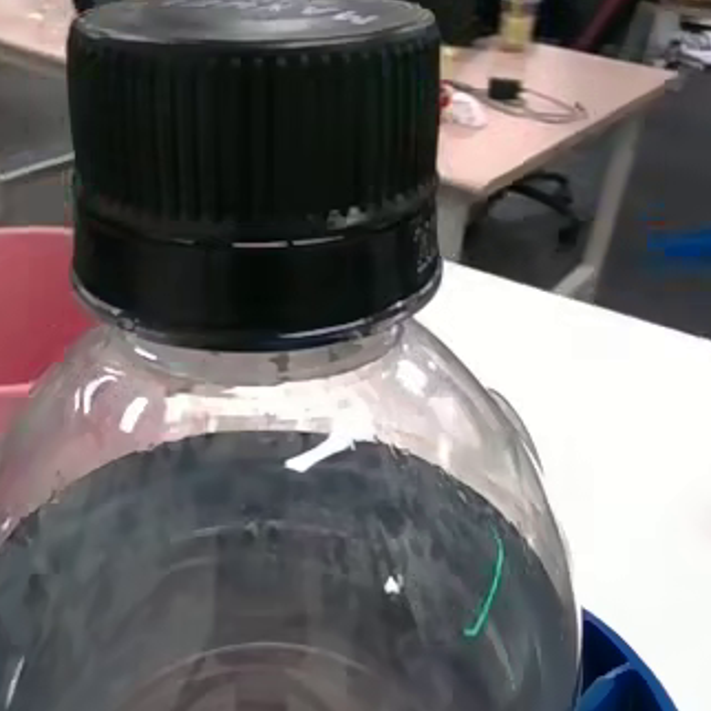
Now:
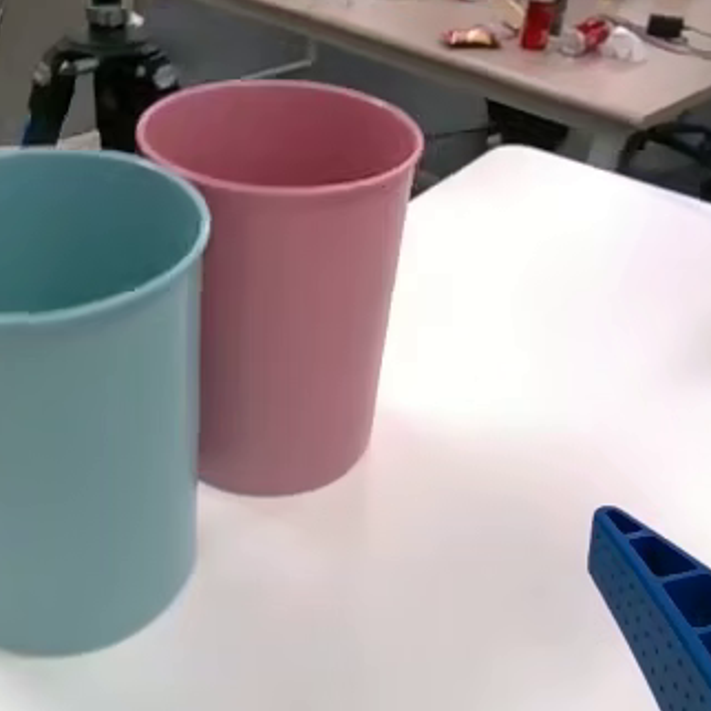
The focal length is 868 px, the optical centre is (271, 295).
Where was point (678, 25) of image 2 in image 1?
[516, 87]
